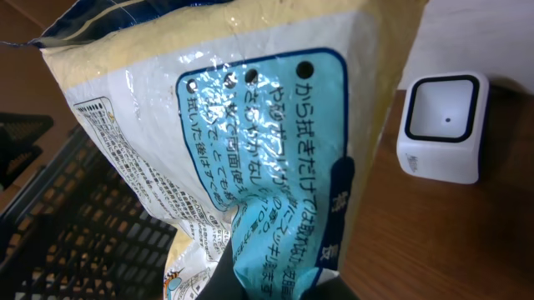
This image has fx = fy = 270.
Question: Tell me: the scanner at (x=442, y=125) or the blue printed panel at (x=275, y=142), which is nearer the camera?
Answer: blue printed panel

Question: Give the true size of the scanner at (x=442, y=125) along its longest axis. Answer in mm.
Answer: 136

